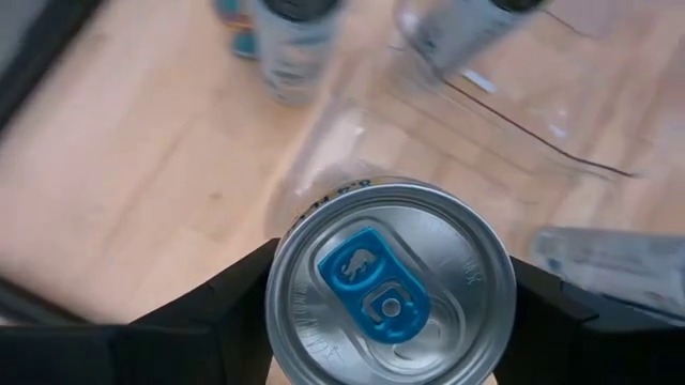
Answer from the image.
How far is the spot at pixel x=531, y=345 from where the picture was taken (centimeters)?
Maybe 7.2 cm.

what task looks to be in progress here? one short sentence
The gripper seems to be picking up or moving a drink can.

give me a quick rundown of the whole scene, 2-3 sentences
A drink can seen from above sits between two black gripper fingers, over a light wood surface. Behind it, out of focus, are clear plastic containers and a few other can- or bottle-like items. A dark edge runs along the left side of the view.

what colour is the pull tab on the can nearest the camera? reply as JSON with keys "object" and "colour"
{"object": "pull tab", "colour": "blue"}

